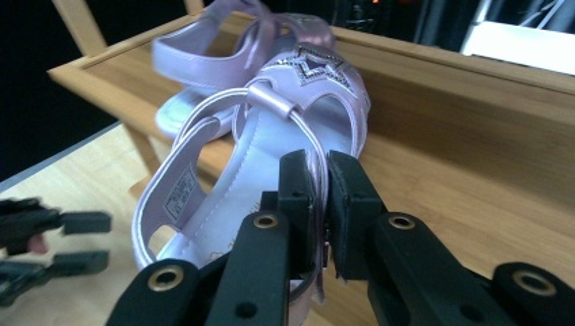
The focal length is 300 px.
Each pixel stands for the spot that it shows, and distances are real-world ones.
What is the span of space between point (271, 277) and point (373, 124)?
169 mm

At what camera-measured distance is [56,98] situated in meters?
0.704

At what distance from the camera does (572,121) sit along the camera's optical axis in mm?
196

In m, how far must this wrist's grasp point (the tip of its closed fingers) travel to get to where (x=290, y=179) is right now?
0.027

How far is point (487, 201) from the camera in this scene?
0.153m

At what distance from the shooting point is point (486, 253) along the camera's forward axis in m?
0.132

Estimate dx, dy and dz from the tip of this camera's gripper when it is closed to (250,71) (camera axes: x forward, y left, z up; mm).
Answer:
(63, 31, 61)

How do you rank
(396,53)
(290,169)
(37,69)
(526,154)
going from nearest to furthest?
(290,169), (526,154), (396,53), (37,69)

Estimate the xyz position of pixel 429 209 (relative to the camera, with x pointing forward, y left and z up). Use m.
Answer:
(0.150, -0.073, -0.024)

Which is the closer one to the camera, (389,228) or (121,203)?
(389,228)

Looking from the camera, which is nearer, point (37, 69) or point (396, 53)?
point (396, 53)

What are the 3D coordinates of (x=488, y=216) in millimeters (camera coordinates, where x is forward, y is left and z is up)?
(146, -101, -27)

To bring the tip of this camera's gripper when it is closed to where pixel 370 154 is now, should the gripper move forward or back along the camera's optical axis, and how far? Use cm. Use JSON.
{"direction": "forward", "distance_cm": 6.9}

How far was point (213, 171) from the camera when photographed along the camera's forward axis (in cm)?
17.7

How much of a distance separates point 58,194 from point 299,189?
0.481 meters

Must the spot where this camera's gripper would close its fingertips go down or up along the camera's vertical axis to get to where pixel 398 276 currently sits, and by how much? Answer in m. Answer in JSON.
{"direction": "down", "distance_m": 0.017}

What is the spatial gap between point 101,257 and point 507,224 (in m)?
0.294

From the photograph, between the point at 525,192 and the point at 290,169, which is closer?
the point at 290,169

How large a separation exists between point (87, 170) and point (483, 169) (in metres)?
0.515

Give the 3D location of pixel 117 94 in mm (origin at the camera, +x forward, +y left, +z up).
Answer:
(244, 141, 57)

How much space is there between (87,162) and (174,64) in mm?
410

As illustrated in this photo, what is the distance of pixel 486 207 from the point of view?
5.92 inches

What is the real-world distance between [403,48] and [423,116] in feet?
0.343

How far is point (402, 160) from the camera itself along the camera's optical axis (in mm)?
177

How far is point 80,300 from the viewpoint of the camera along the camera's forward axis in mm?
315

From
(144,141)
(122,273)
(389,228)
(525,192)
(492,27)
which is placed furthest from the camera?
(492,27)

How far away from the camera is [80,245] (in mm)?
364
